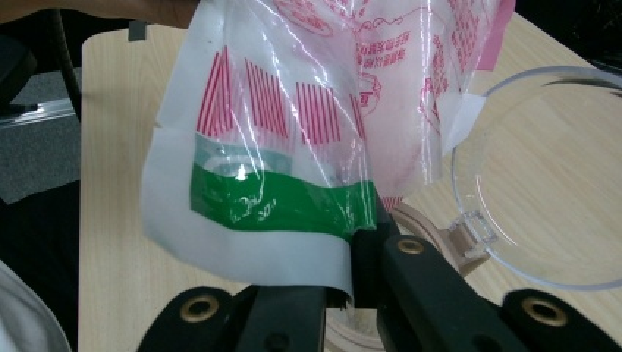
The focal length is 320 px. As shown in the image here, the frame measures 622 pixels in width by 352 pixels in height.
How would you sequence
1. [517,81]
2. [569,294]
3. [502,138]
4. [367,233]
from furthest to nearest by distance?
[502,138] → [569,294] → [517,81] → [367,233]

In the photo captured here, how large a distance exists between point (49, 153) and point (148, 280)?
118.3 cm

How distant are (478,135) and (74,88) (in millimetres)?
375

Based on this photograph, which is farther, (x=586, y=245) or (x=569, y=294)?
(x=586, y=245)

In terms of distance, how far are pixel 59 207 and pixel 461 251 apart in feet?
1.465

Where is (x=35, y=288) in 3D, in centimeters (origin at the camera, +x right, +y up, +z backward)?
(-27.9, -11.5, -32.2)

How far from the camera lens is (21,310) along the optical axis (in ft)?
0.912

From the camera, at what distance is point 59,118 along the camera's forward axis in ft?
3.924

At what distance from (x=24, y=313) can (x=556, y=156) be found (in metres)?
0.520

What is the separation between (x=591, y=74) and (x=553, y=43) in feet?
1.423

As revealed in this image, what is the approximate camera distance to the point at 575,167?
309 mm

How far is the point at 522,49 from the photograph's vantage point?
0.425 meters

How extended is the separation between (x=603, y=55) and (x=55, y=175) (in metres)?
2.285

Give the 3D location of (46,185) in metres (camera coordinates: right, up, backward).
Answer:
(-0.860, -0.032, -1.029)

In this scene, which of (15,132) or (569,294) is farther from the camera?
(15,132)

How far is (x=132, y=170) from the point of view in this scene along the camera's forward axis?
289 millimetres

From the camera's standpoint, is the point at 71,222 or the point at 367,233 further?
the point at 71,222

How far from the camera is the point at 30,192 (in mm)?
1008

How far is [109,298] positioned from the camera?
0.225 m

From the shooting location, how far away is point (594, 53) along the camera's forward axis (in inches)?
55.96

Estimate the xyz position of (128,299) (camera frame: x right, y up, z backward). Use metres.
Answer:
(-0.130, -0.089, -0.226)

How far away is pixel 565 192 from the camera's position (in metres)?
0.292

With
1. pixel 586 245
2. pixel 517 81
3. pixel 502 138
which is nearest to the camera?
pixel 517 81
